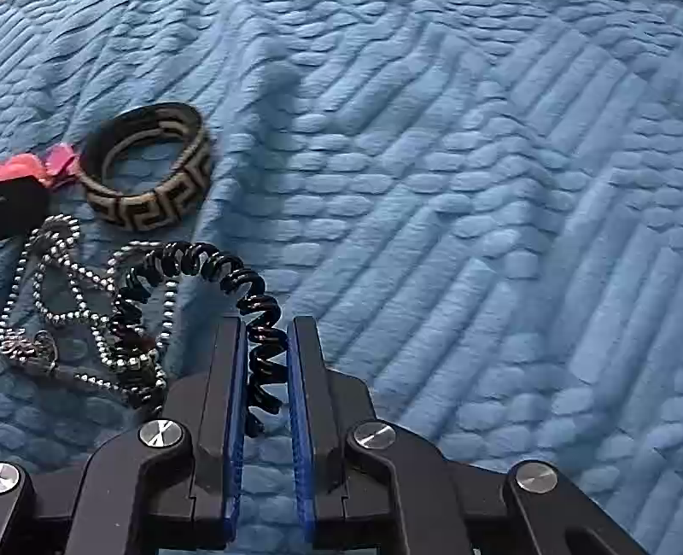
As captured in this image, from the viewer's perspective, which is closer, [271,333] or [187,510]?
[187,510]

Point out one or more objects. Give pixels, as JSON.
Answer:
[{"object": "silver ball chain", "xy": [61, 311]}, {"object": "black coil bracelet", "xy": [220, 273]}]

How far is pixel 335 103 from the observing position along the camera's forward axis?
0.608 feet

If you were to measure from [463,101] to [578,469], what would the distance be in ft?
0.438

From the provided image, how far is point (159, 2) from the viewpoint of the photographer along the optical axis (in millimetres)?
214

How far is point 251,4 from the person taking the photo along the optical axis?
20.4cm

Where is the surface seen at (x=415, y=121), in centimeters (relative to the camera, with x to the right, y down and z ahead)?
(2.8, -5.6, 18.4)

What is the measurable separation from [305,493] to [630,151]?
0.569 feet

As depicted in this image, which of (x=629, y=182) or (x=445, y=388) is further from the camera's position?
(x=629, y=182)

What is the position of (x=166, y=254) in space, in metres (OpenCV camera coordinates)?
(-0.045, -0.006, 0.131)

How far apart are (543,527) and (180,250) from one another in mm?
107

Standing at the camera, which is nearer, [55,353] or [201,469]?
[201,469]

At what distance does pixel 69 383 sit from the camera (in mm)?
145

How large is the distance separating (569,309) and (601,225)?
34 millimetres

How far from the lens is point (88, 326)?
15.2 cm

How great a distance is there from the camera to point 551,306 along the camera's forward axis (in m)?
0.154

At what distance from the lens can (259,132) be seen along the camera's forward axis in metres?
0.175

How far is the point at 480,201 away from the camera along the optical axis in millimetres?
169
